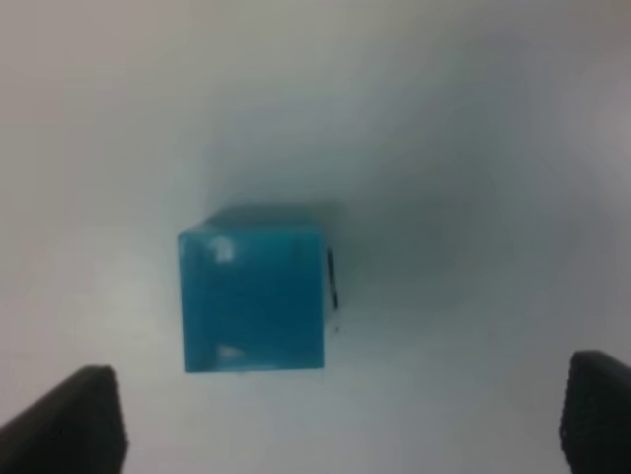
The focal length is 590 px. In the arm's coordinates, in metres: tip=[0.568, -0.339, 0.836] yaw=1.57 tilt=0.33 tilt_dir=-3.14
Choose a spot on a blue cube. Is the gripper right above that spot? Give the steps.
Blue cube: pixel (253, 301)
Where the gripper would land: (330, 343)
Error right in the picture ≈ -0.021 m
Error up in the picture ≈ 0.011 m
Picture right, in the arm's axes = (cos(yaw), sin(yaw)) = (cos(1.57), sin(1.57)) = (0.001, 1.000)
Picture up, in the arm's axes = (-sin(yaw), cos(yaw)) = (-1.000, 0.001)
Move = error right * picture right + error up * picture up = -0.021 * (0.001, 1.000) + 0.011 * (-1.000, 0.001) = (-0.011, -0.021) m
New position = tip + move = (0.568, -0.339) + (-0.011, -0.021) = (0.557, -0.360) m
Distance to move = sqrt((-0.011)^2 + (-0.021)^2) = 0.024 m
Lined up (within 0.02 m)? 0.024 >= 0.02, so no
